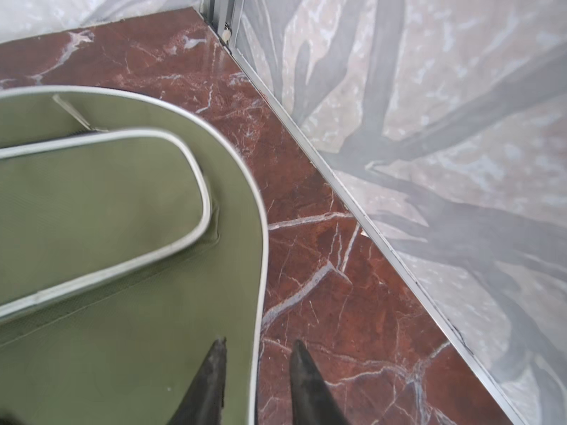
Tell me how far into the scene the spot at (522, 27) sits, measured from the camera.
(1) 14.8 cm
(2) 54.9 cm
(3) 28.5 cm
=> (1)
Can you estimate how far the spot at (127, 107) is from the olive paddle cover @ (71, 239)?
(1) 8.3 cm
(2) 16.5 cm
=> (1)
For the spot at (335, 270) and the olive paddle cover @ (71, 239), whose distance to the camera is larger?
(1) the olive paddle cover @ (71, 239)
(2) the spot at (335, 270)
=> (2)
